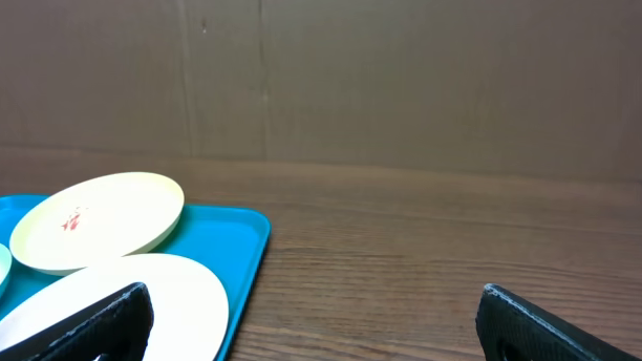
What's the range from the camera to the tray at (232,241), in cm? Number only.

41.0

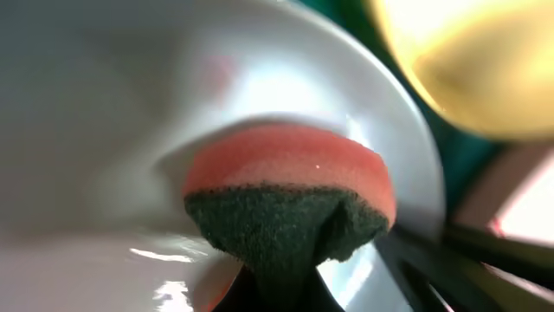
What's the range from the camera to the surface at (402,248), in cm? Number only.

10.6

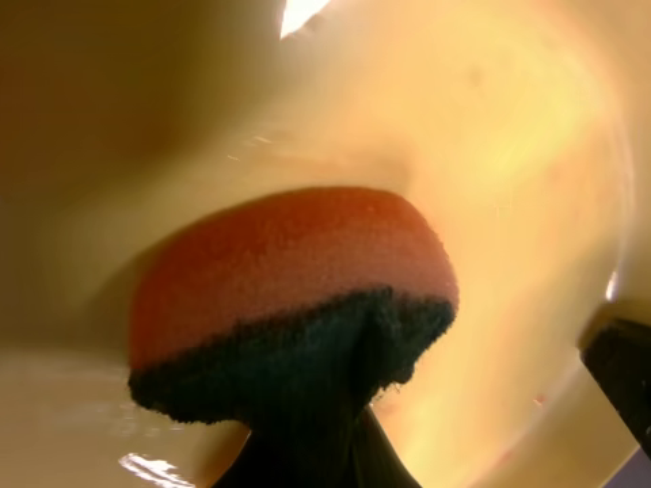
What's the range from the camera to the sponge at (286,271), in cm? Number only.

7.5

